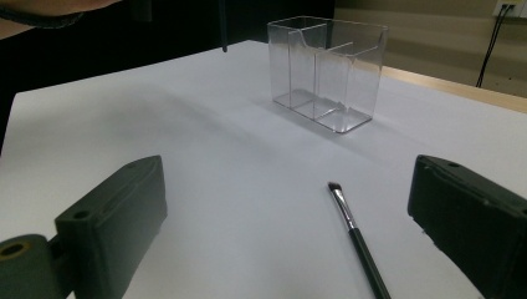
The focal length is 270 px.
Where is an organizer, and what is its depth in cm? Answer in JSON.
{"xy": [326, 52], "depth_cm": 25.9}
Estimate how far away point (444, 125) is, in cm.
28.9
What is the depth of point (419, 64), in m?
1.366
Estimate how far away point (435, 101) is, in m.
0.334
